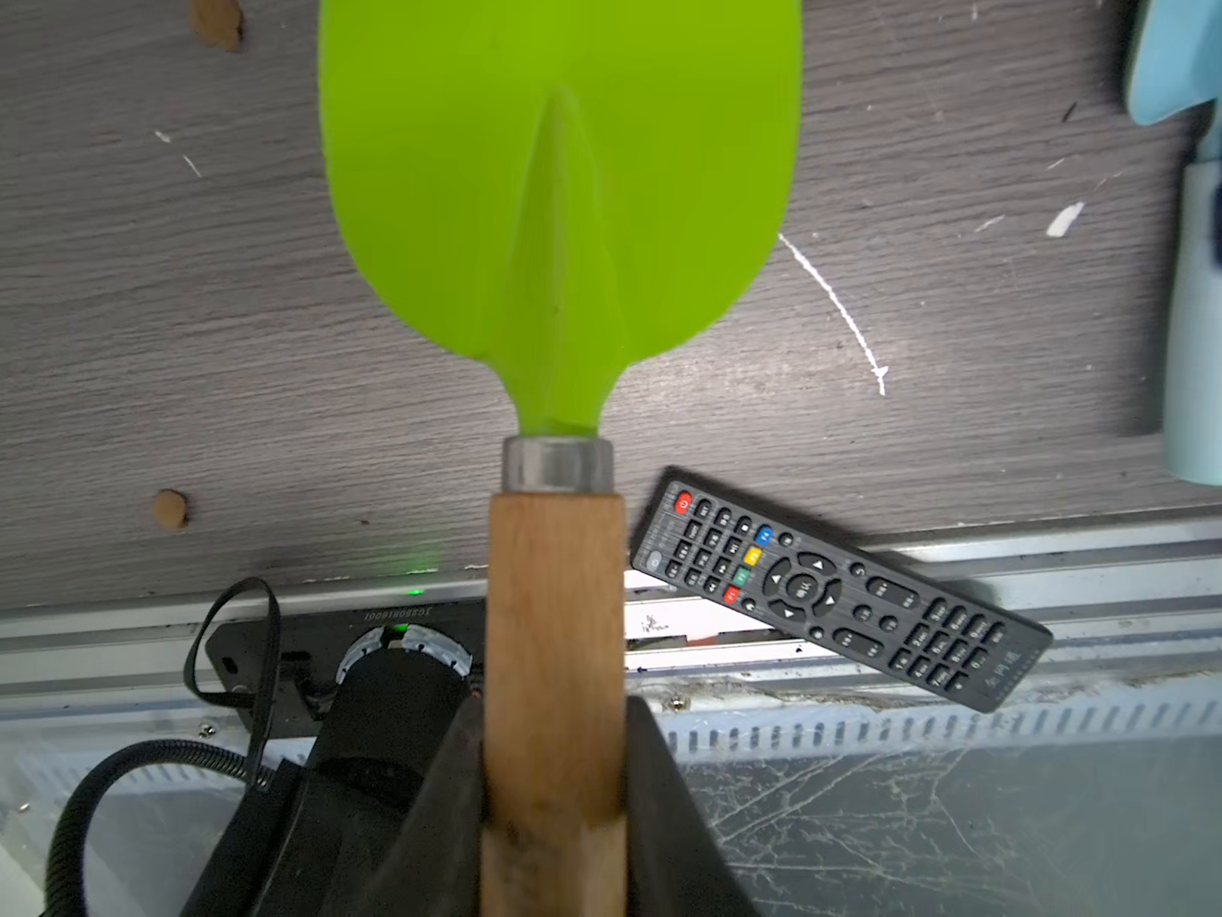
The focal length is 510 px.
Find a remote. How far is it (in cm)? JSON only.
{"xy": [951, 644], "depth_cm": 21.6}
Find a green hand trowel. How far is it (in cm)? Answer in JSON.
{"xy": [558, 144], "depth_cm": 7.9}
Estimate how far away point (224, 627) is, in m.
0.242
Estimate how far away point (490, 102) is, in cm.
7.8
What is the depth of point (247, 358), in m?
0.196
